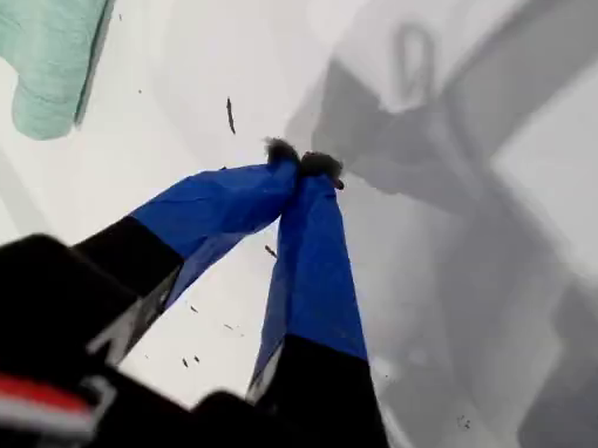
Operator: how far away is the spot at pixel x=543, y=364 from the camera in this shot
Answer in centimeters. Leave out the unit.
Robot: 15.3
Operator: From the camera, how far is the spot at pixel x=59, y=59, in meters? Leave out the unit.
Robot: 0.220
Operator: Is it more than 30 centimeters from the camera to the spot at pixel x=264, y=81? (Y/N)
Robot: N
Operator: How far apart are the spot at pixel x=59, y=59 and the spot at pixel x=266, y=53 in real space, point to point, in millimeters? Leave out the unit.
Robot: 96
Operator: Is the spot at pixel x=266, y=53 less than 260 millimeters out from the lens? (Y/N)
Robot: Y
